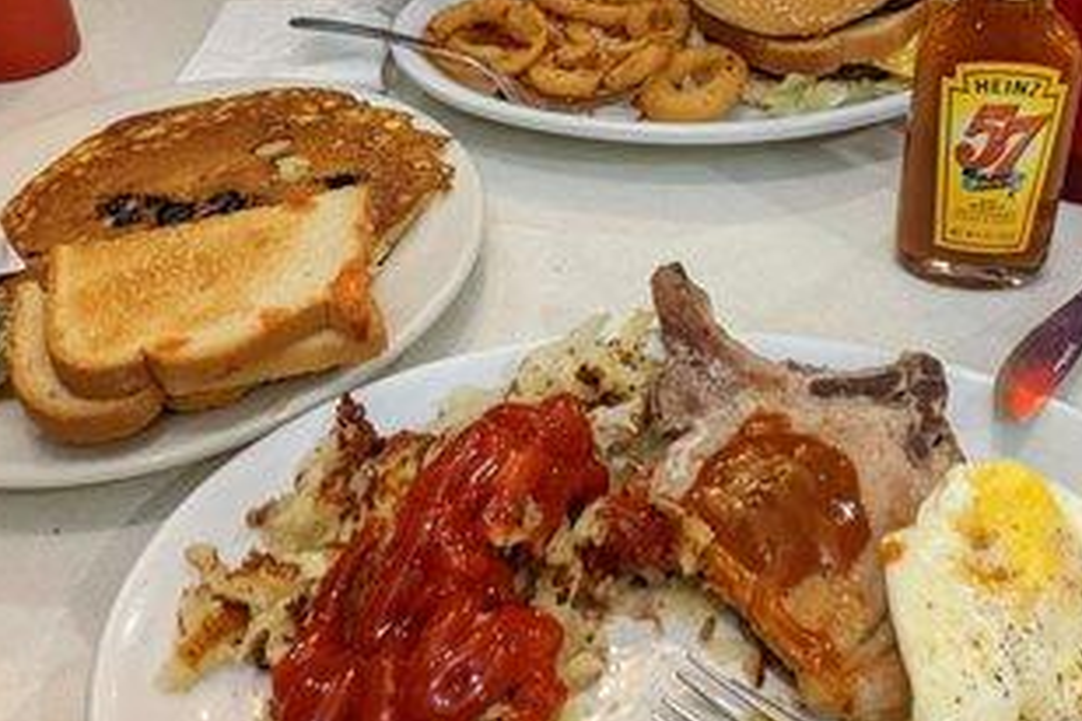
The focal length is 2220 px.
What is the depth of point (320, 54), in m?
0.96
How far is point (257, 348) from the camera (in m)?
0.71
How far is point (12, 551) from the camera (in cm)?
68.9
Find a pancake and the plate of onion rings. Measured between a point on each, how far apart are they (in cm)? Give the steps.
Pancake: at (229, 166), depth ≈ 83.2 cm
Plate of onion rings: at (618, 57), depth ≈ 89.7 cm
Offset in the image plane ≈ 15.4 cm
Depth offset = 89.7 - 83.2 = 6.5 cm
Distance = √(offset in the image plane² + depth offset²) = √(15.4² + 6.5²) = 16.7 cm
